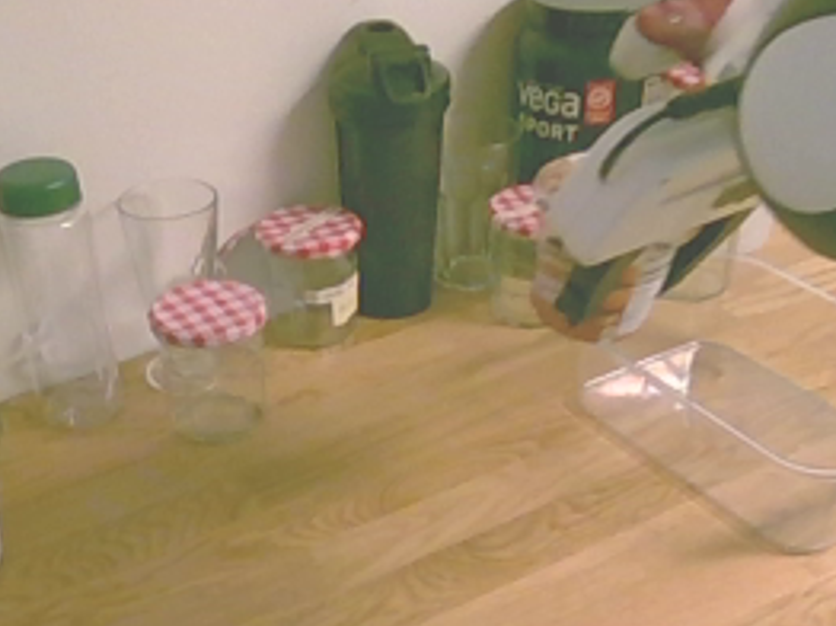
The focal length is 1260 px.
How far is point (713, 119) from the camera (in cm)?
56.5
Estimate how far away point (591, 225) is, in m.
0.586
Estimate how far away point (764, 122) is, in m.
0.436
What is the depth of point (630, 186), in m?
0.563
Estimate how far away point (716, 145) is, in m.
0.561
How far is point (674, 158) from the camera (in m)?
0.551
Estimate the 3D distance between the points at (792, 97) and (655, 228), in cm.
18.8
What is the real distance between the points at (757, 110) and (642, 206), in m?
0.136
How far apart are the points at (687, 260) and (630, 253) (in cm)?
8.6
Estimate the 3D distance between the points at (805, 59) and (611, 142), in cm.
15.1
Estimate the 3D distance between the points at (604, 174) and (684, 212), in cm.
6.6
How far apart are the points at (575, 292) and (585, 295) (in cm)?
0.9
